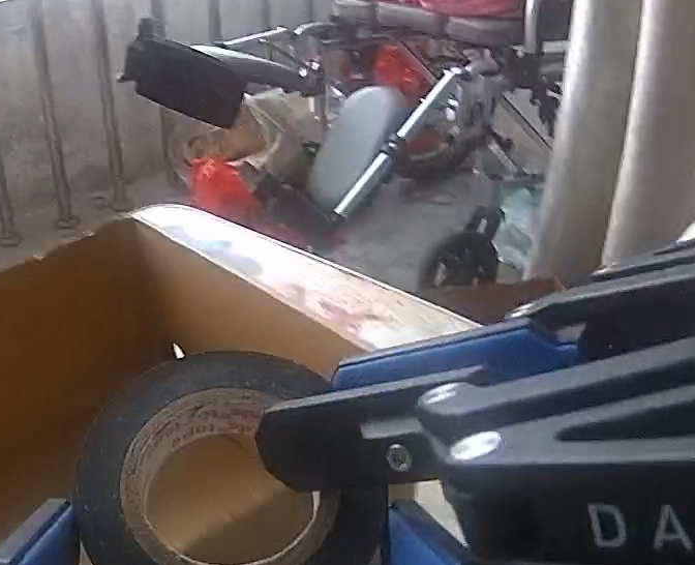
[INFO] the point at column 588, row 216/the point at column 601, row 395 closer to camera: point at column 601, row 395
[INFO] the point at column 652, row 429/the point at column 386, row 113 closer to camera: point at column 652, row 429
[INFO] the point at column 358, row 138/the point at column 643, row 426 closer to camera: point at column 643, row 426
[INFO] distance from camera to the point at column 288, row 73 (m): 1.322
